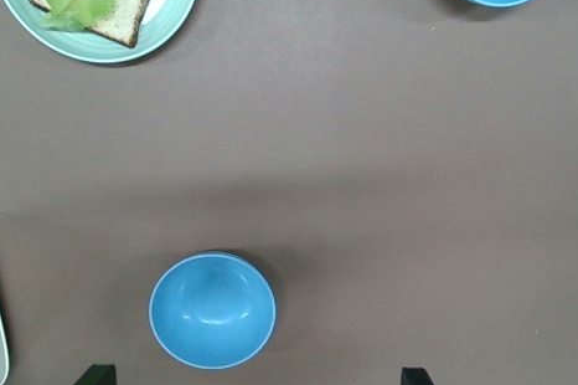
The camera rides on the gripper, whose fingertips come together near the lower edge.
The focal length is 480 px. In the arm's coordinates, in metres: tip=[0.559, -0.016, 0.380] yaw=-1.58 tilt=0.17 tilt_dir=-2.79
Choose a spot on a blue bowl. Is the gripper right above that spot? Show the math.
Blue bowl: pixel (211, 304)
Where the gripper would land: (261, 168)
Error right in the picture ≈ -0.064 m
Error up in the picture ≈ -0.157 m
Picture right, in the arm's axes = (cos(yaw), sin(yaw)) = (cos(-1.58), sin(-1.58)) = (-0.009, -1.000)
Picture up, in the arm's axes = (-sin(yaw), cos(yaw)) = (1.000, -0.009)
Move = error right × picture right + error up × picture up = -0.064 × (-0.009, -1.000) + (-0.157) × (1.000, -0.009) = (-0.156, 0.065) m
Target = tip + move = (0.559, -0.016) + (-0.156, 0.065) = (0.403, 0.049) m
Distance to move = √((-0.156)² + 0.065²) = 0.169 m
Lined up (within 0.02 m)? 0.169 ≥ 0.02, so no
